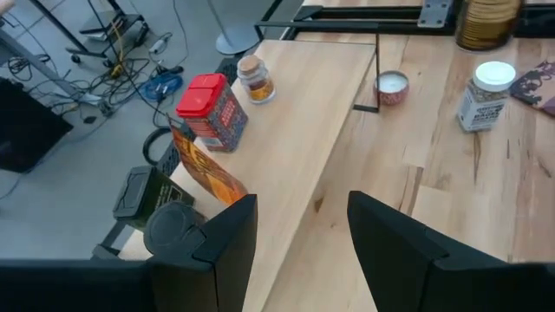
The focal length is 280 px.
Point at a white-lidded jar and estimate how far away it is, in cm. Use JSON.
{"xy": [486, 91], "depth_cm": 37.9}
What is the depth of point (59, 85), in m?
2.187
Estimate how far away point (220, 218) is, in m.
0.082
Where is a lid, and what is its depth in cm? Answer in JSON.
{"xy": [496, 73], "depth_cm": 37.0}
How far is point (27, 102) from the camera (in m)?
1.867
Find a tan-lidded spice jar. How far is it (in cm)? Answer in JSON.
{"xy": [253, 74], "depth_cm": 37.1}
